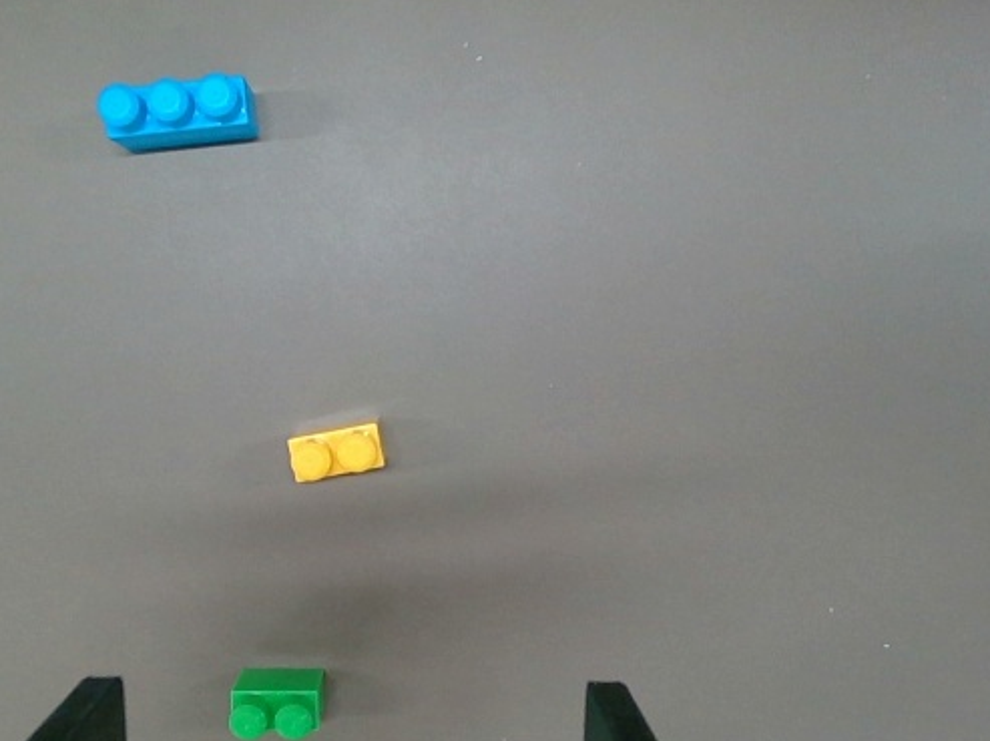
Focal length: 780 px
The yellow block at pixel (328, 454) lies, in relation to the blue three-stud brick at pixel (171, 113), on the right side of it in the image.
For the yellow block at pixel (328, 454) versus the blue three-stud brick at pixel (171, 113) in the camera frame, the vertical direction is down.
Vertical direction in the photo, the yellow block at pixel (328, 454) to the green two-stud brick at pixel (284, 701): down.
Horizontally, the green two-stud brick at pixel (284, 701) falls on this side of the gripper in the photo: left
